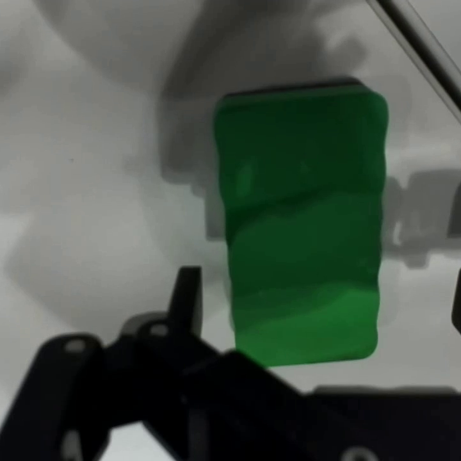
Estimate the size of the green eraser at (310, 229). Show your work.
Actual size ≈ 9.7 cm
Edge pixels: (298, 88), (323, 361)
Size in the image = √((323 - 298)² + (361 - 88)²) = 274 px
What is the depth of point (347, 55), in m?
0.156
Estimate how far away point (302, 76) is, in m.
0.158
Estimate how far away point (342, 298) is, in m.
0.162
